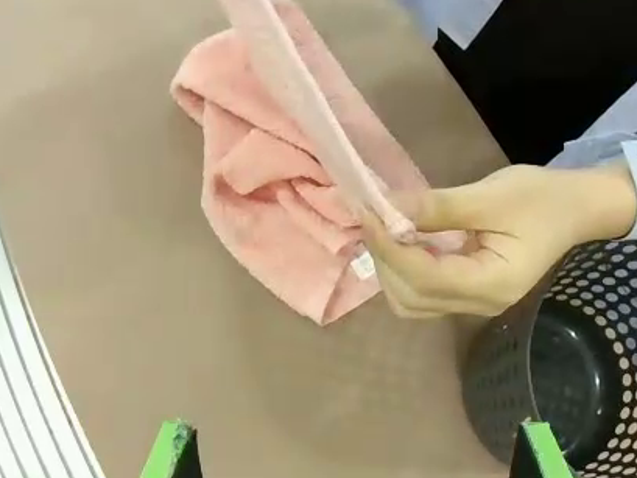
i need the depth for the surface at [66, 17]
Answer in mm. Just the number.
686

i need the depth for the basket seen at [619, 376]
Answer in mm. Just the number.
578

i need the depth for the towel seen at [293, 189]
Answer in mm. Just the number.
594

